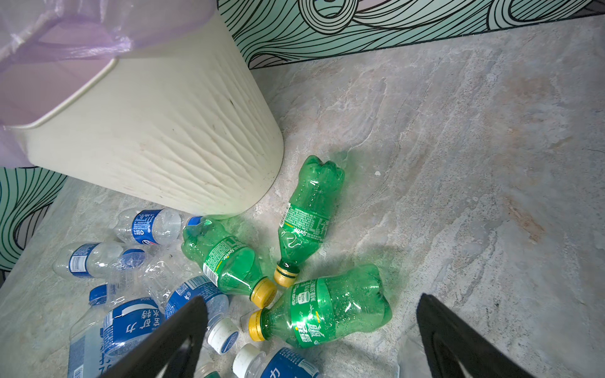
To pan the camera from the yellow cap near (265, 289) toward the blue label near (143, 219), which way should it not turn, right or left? Right.
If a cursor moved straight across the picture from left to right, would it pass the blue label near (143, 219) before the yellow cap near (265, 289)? Yes.
